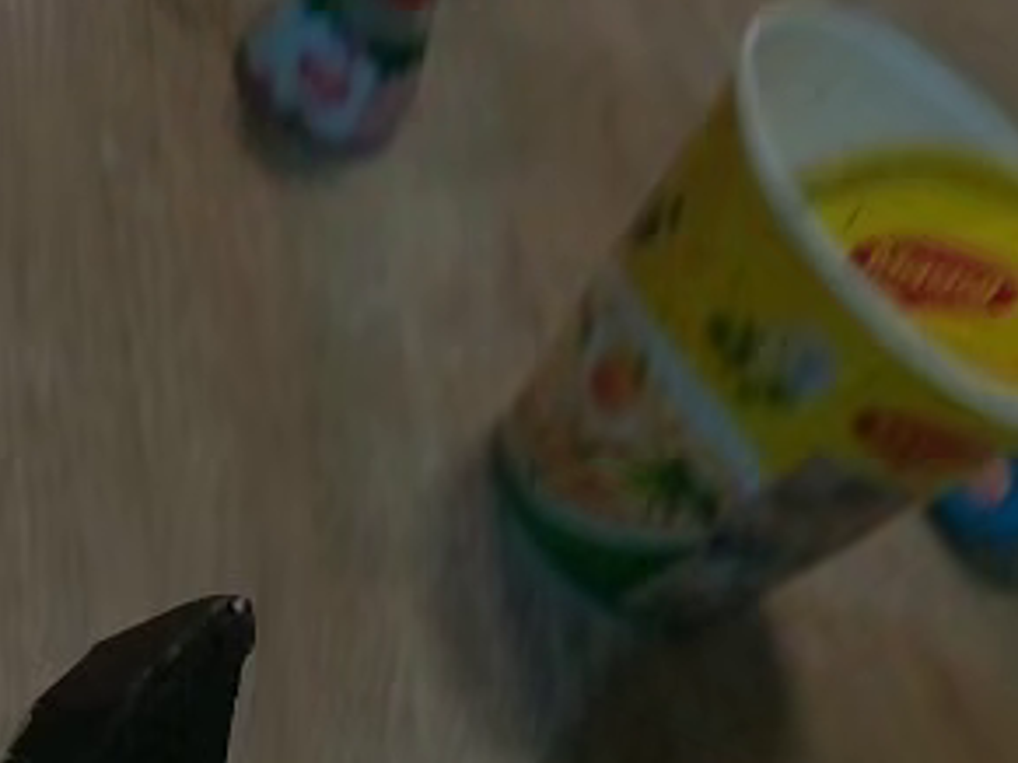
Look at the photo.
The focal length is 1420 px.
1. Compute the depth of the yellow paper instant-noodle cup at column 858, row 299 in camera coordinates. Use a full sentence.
In this image, the depth of the yellow paper instant-noodle cup at column 858, row 299 is roughly 20.2 cm.
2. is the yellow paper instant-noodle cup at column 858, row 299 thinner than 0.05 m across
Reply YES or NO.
NO
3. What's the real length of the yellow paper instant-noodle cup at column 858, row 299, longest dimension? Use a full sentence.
The estimated length of the yellow paper instant-noodle cup at column 858, row 299 is 11.1 cm.
